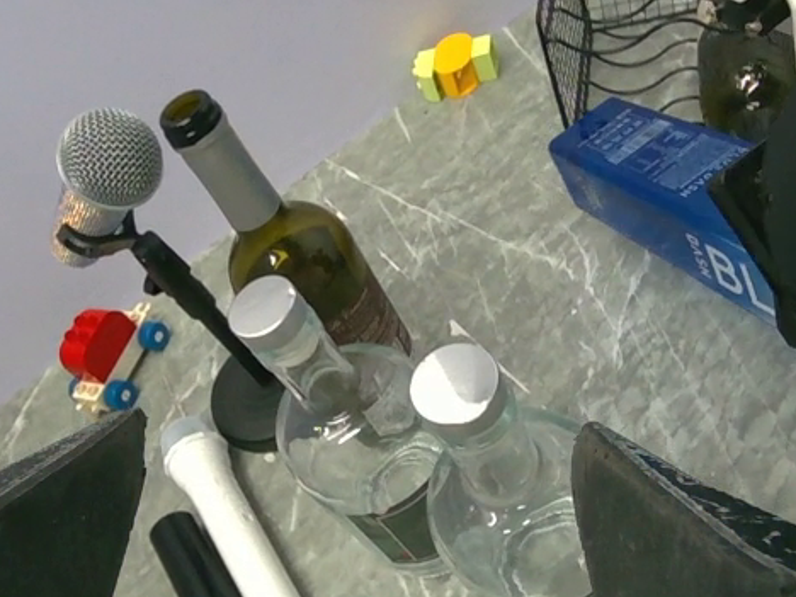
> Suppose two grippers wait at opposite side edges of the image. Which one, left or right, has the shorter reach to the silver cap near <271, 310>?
left
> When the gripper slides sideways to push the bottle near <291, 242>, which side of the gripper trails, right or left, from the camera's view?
right
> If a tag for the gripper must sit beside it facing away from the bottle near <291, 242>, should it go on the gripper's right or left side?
right
